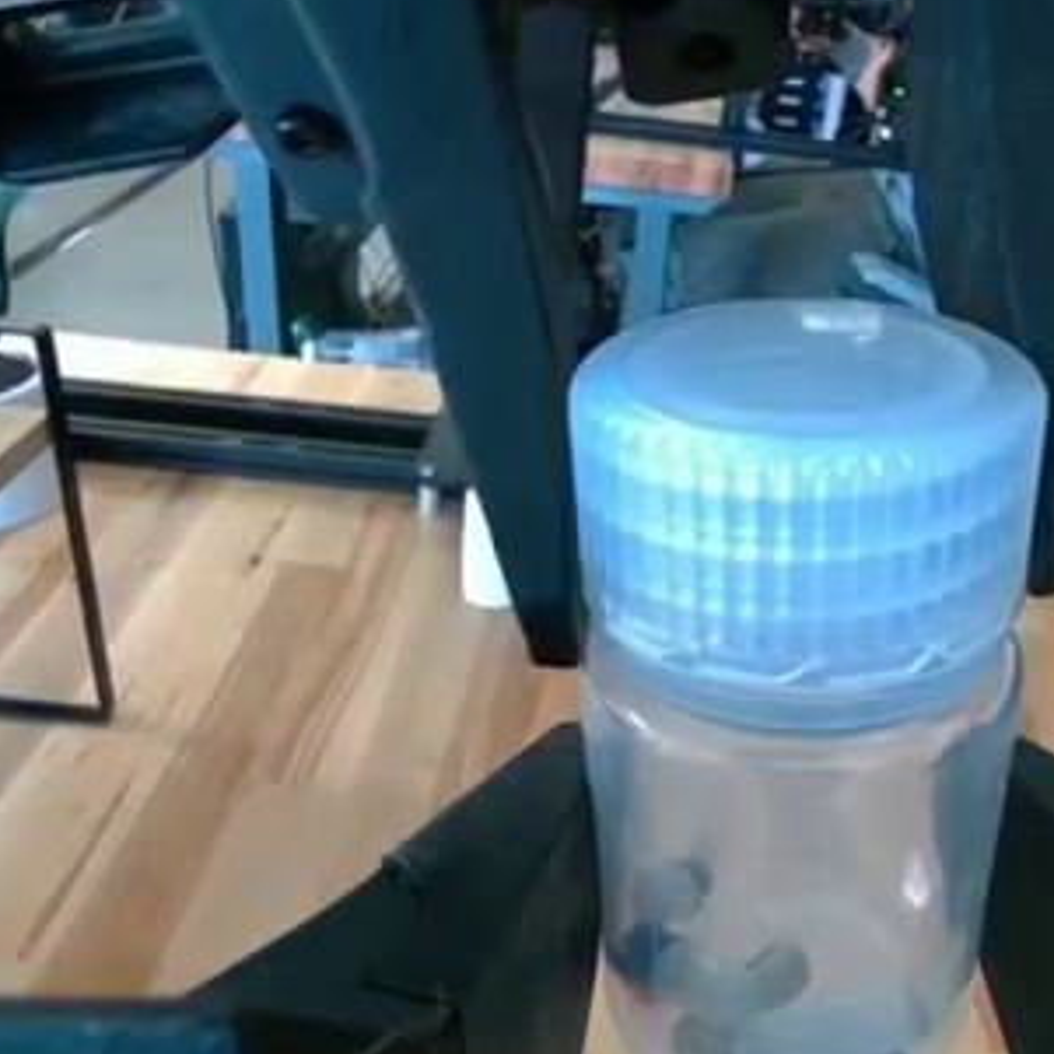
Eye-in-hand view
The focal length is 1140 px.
Does a rightward nudge carry the cap @ <803, 432> away from the centre or toward the centre of the image?
A) toward the centre
B) away from the centre
Answer: B
Would the cap @ <803, 432> appear on the right or left if this photo were shown unmirrored?
A) left
B) right
Answer: B
